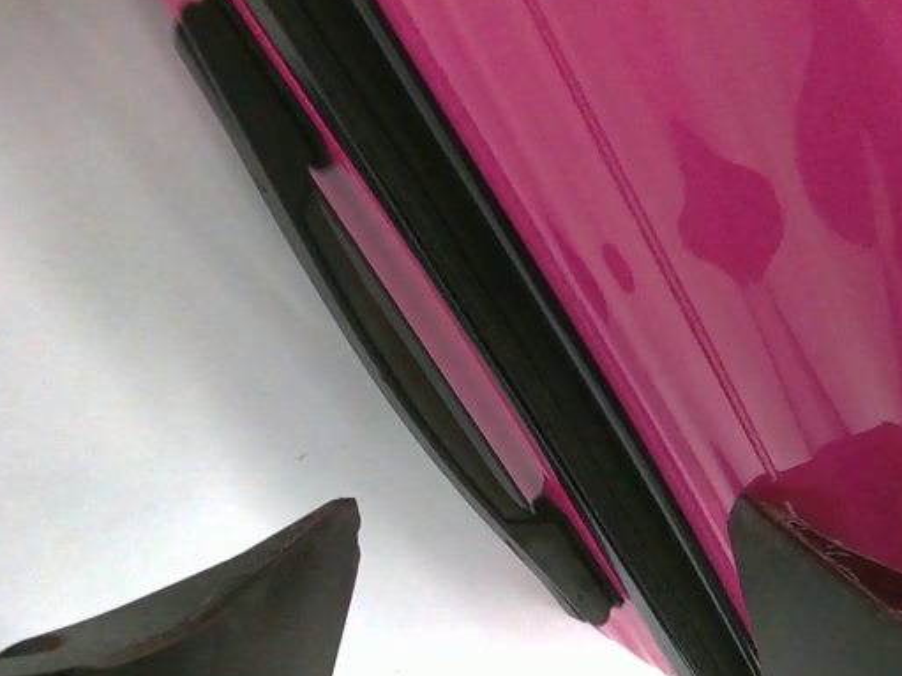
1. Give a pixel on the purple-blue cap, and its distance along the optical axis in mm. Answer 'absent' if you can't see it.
absent
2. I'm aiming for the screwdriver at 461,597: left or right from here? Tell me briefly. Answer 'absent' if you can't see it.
absent
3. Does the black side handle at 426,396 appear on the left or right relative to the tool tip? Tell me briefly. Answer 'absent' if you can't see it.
Hmm, left.
